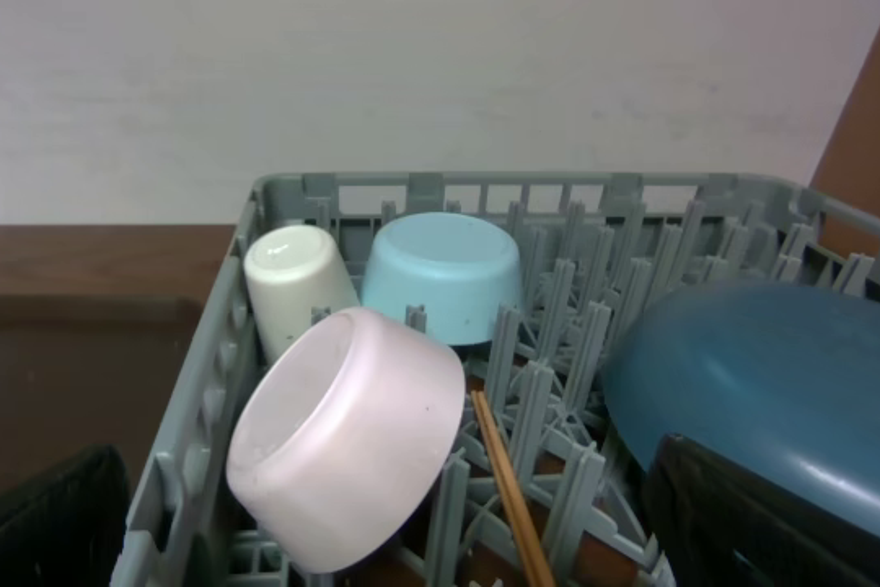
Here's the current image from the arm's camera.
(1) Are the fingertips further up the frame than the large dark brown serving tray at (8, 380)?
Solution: No.
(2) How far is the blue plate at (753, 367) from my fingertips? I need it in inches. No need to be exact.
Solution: The fingertips are 8 in from the blue plate at (753, 367).
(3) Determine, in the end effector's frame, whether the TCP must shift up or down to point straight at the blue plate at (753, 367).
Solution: To aim directly at the blue plate at (753, 367), the end effector must shift, in its own frame, down.
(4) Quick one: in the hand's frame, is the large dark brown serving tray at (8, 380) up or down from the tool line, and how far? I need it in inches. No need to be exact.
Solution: The up/down move of the end effector in its own frame that lines it up with the large dark brown serving tray at (8, 380) is 6 in down.
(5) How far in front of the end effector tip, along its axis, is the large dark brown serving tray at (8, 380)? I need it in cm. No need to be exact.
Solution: 24 cm from the fingertips.
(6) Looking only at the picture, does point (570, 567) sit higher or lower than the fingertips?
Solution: Point (570, 567) is lower in the picture.
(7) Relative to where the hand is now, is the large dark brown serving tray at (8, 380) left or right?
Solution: Should be left.
